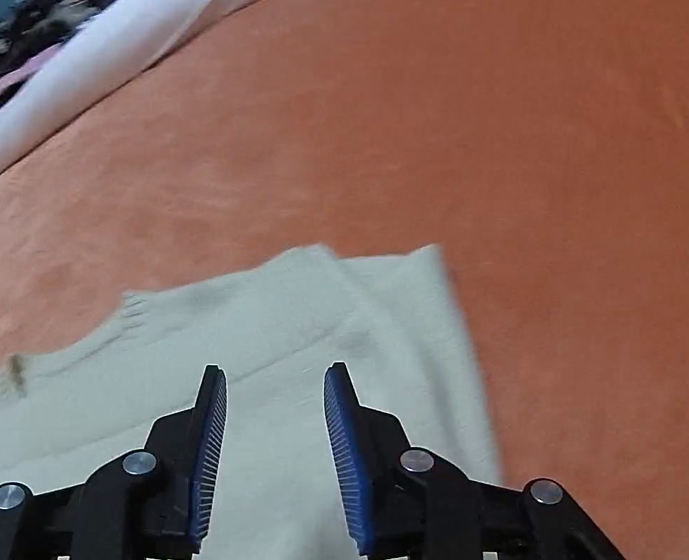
The direct distance between the spot at 575,133 and the cover at 550,115 works out to 1.1 inches.
From where the picture was taken, the cover at 550,115 is about 11.1 inches away.
The camera is separated from the spot at 582,63 by 12.2 inches.
The spot at 142,553 is at a depth of 2.3 inches.
The spot at 307,346 sits 8.5 inches from the camera.
The camera is separated from the spot at 26,202 by 22.5 inches.
Measured from the camera, the spot at 561,508 is 2.6 inches away.
In terms of distance to the camera, between the spot at 575,133 and the spot at 66,267 the larger belongs to the spot at 66,267.
